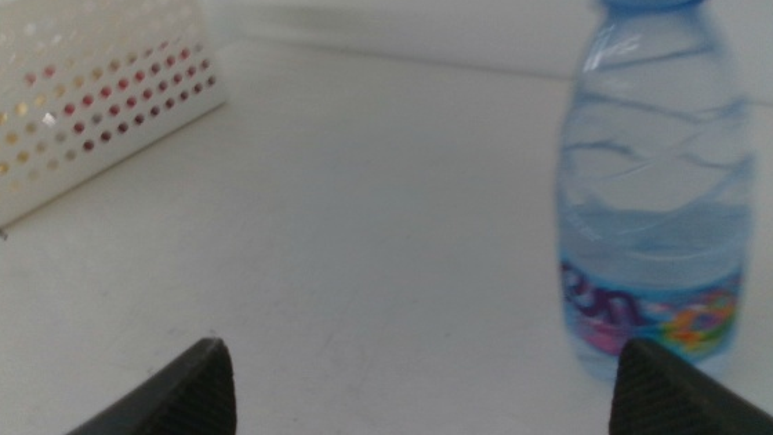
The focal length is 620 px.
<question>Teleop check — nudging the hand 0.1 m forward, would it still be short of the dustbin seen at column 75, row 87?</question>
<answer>yes</answer>
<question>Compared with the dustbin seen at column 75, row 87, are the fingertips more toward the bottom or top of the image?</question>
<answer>bottom</answer>
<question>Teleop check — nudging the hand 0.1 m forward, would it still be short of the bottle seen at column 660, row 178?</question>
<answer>no</answer>
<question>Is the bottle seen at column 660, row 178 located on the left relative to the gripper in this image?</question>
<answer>no</answer>
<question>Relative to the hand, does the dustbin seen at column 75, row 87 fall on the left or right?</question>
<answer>left</answer>
